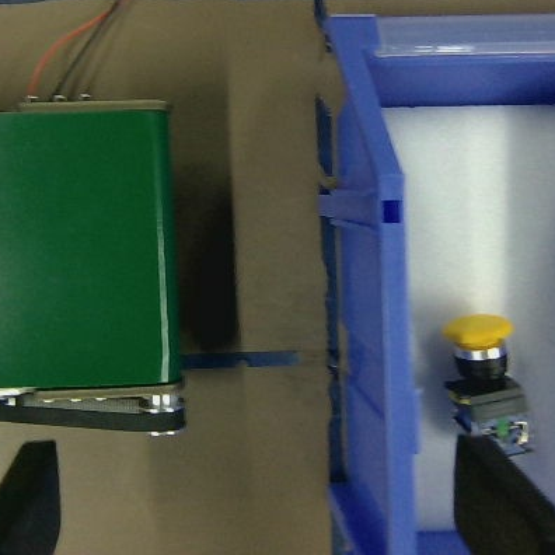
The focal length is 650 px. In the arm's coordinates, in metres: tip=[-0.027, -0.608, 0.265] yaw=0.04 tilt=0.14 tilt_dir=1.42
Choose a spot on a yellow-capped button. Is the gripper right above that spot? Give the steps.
Yellow-capped button: at (474, 331)
Spot straight below the gripper: (215, 318)
Offset right in the image ≈ 0.151 m
Offset up in the image ≈ -0.007 m
Image right, in the arm's axes = (cos(yaw), sin(yaw)) = (cos(0.04), sin(0.04)) = (0.999, 0.040)
Image up, in the arm's axes = (-sin(yaw), cos(yaw)) = (-0.040, 0.999)
Move = offset right × image right + offset up × image up = 0.151 × (0.999, 0.040) + (-0.007) × (-0.040, 0.999) = (0.151, -0.001) m
Target = tip + move = (-0.027, -0.608) + (0.151, -0.001) = (0.124, -0.609) m
Distance to move = √(0.151² + (-0.001)²) = 0.151 m
Lined up (within 0.02 m)? 0.151 ≥ 0.02, so no
